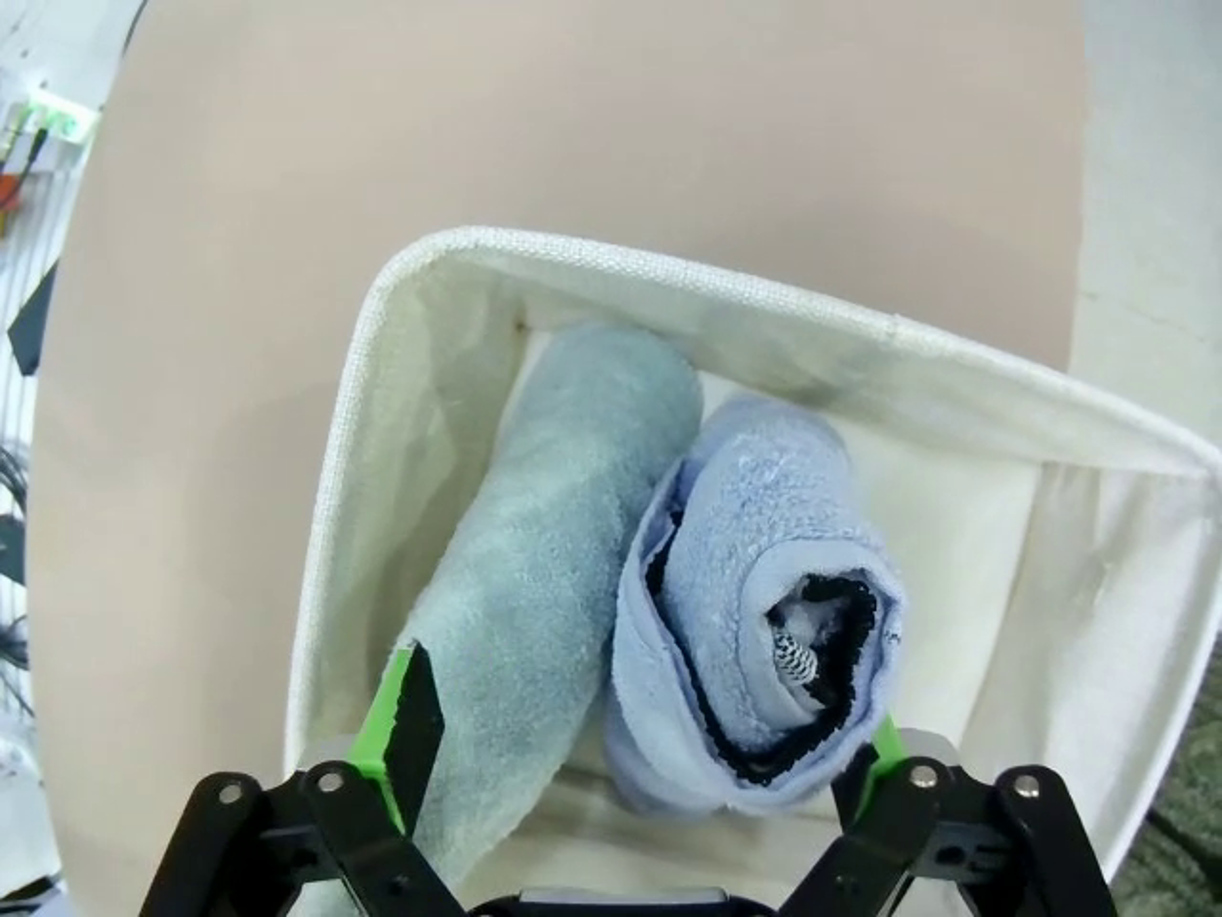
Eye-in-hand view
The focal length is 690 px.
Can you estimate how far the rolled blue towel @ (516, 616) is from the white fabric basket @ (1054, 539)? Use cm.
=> 22.8
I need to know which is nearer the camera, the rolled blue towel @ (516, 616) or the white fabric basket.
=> rolled blue towel
